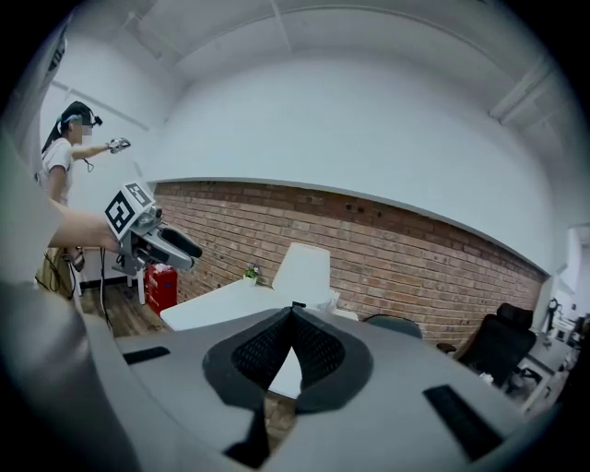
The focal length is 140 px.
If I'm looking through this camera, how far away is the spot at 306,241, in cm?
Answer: In camera coordinates, the spot at 306,241 has a depth of 84.8cm.
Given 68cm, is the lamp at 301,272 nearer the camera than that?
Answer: yes
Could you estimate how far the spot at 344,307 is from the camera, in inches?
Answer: The spot at 344,307 has a depth from the camera of 30.8in.
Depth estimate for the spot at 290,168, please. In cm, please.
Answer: Looking through the camera, the spot at 290,168 is about 72.9cm away.
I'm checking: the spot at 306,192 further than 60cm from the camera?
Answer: yes
